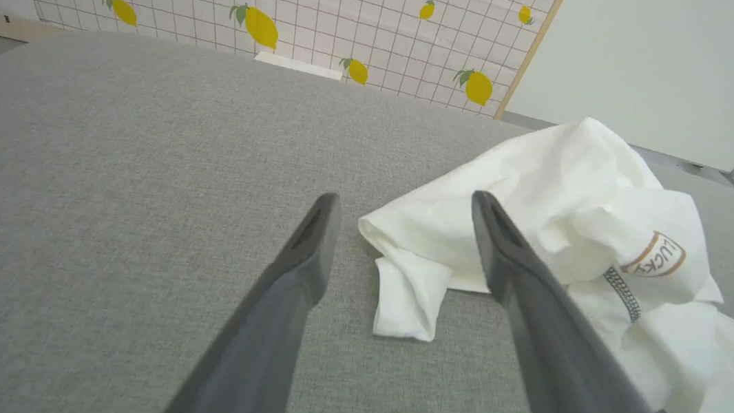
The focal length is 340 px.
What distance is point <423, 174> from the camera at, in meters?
0.297 m.

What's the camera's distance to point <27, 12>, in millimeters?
845 mm.

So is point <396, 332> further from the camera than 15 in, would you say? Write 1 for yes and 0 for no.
0

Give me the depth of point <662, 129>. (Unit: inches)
44.7 in.

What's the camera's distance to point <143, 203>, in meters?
0.220 m.

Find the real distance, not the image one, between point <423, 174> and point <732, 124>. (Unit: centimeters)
157.4 cm.

